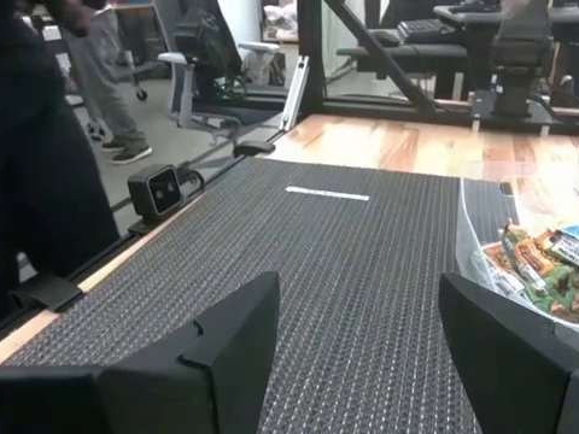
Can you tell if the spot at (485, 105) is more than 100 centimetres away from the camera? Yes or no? no
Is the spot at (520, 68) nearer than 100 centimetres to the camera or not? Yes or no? yes
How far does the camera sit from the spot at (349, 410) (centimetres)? roughly 22.8 centimetres
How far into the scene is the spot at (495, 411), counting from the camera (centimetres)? roughly 7.5 centimetres
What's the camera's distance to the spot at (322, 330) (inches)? roughly 11.2 inches
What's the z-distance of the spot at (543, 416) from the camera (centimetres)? roughly 6.1 centimetres
